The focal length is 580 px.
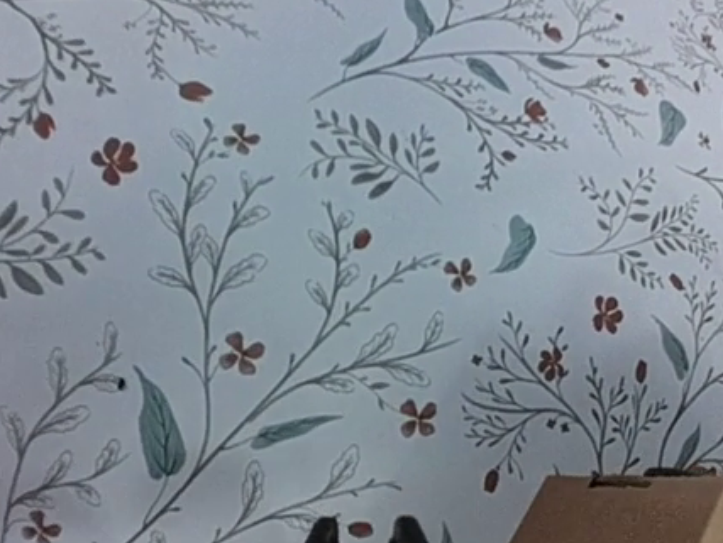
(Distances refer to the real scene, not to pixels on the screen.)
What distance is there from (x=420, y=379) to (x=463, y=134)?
0.100 metres

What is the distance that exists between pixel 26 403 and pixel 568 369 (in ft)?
0.630

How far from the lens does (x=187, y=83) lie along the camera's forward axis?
19.9 centimetres

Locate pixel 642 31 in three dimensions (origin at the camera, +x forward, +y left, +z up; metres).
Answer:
(0.283, -0.160, 0.136)

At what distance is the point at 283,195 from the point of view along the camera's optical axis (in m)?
0.198

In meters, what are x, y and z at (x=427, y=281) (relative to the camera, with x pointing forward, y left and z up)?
(0.205, -0.024, -0.004)

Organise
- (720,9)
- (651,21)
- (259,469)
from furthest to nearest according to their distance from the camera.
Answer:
1. (720,9)
2. (651,21)
3. (259,469)

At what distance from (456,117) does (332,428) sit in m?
0.131

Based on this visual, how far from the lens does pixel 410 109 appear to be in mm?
222

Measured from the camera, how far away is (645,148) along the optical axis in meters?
0.256

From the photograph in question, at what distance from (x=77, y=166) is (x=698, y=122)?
0.997 ft

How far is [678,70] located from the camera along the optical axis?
283mm

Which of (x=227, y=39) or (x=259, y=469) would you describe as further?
(x=227, y=39)

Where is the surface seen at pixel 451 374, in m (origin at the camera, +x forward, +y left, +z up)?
(0.198, -0.031, -0.036)

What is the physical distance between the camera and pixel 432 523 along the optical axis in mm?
182

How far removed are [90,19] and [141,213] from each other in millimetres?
87

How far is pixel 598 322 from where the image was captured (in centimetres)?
22.1

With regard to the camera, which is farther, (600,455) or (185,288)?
(600,455)

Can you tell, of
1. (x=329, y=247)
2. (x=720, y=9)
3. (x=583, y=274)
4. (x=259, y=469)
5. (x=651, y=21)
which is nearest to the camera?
(x=259, y=469)

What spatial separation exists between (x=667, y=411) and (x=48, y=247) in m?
0.249

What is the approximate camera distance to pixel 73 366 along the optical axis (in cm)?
16.5

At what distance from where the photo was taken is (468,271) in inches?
8.29
